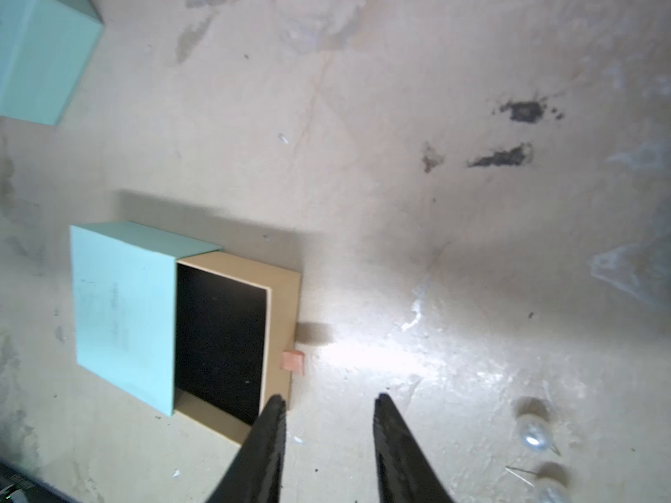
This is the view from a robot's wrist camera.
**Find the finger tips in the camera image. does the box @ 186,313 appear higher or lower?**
higher

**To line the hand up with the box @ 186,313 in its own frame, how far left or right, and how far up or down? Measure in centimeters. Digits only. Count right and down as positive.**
[-8.4, 2.1]

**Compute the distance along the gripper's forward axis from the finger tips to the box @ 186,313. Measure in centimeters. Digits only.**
7.7

